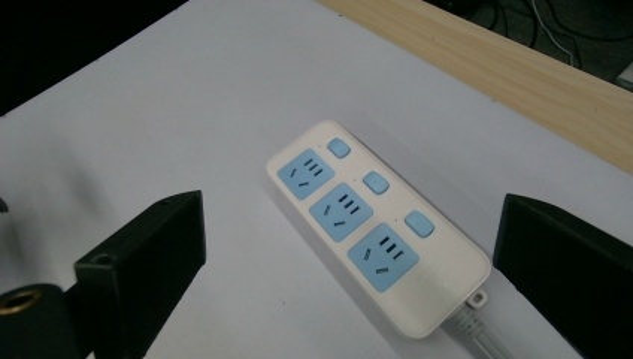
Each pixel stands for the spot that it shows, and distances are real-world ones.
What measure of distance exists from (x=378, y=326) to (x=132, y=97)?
0.357m

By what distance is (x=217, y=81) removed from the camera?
362mm

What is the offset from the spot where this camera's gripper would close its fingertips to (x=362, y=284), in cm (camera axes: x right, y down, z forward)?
(2.0, 5.9, 9.0)

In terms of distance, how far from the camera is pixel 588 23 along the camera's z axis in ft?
3.930

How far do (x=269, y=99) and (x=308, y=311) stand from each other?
0.684 ft

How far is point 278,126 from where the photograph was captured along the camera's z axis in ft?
1.029

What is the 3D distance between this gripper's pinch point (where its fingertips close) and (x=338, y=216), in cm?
11.6

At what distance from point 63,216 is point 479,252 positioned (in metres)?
0.363

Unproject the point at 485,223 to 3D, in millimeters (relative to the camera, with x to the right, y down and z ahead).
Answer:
(123, 32, 235)

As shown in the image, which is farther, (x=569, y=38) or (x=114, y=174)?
(x=569, y=38)

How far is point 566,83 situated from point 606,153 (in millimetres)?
82

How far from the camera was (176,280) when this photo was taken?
0.260 ft

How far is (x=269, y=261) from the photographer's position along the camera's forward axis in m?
0.251

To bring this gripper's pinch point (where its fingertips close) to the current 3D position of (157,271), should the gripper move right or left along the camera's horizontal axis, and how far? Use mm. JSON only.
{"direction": "left", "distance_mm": 44}

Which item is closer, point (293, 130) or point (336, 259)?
point (336, 259)

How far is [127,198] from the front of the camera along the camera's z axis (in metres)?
0.307

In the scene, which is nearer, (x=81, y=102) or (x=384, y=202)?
(x=384, y=202)

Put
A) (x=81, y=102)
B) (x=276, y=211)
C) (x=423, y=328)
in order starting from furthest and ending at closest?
(x=81, y=102), (x=276, y=211), (x=423, y=328)

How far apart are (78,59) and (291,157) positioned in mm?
384

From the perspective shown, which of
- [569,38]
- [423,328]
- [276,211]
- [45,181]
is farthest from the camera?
[569,38]

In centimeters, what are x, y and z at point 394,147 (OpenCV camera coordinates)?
(6.8, -2.7, 27.9)

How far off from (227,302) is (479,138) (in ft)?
0.785

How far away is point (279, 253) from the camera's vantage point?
25.2 cm

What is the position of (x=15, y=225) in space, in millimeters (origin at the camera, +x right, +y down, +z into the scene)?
(-295, 45, 317)

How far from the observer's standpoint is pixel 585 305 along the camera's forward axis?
0.067 m

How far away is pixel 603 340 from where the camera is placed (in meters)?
0.064

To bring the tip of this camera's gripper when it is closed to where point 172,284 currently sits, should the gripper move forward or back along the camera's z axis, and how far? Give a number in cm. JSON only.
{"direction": "back", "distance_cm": 3.5}
